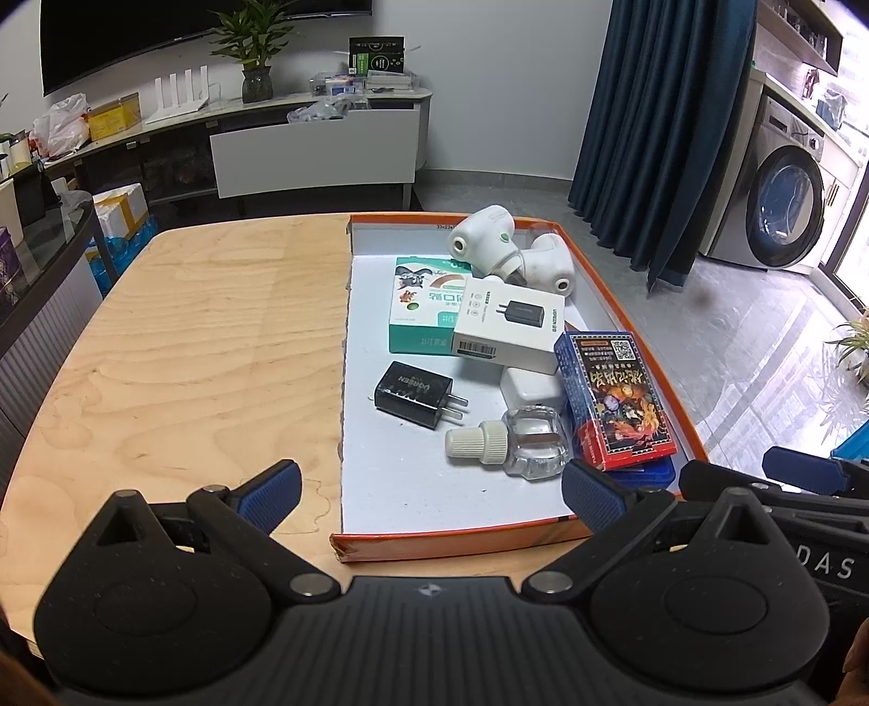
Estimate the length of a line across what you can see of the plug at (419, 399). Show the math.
Actual span ≈ 3.8 cm
Endpoints: (412, 422), (430, 371)
Span in pixels = √((430 − 412)² + (422 − 371)²) = 54 px
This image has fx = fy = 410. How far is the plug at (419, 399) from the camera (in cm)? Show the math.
Depth = focal length × actual span / span in pixels = 410 × 3.8 / 54 = 28.9 cm
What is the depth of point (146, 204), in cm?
104.4
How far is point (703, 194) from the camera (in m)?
0.92
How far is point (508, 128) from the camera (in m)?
1.47
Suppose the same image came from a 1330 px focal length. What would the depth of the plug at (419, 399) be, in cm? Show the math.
Depth = focal length × actual span / span in pixels = 1330 × 3.8 / 54 = 93.6 cm
